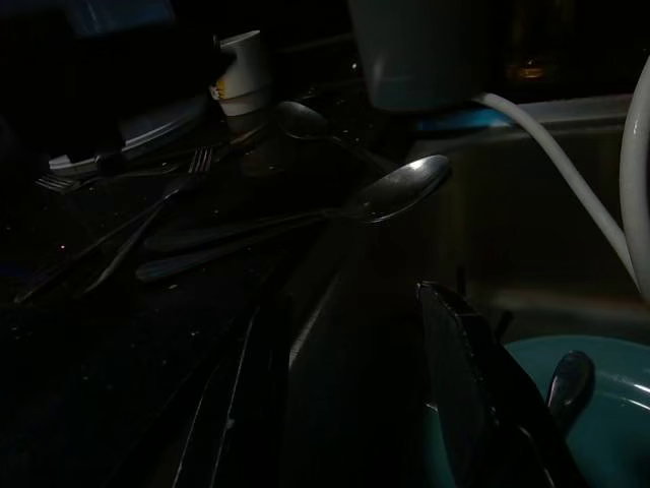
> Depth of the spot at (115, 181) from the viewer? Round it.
The estimated depth of the spot at (115, 181) from the camera is 42 centimetres.
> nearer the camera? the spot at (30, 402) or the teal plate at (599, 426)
Of the spot at (30, 402) and the teal plate at (599, 426), the shallower in depth is the spot at (30, 402).
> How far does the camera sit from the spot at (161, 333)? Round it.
Seen from the camera, the spot at (161, 333) lies at a depth of 20 centimetres.
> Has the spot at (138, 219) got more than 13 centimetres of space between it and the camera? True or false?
true
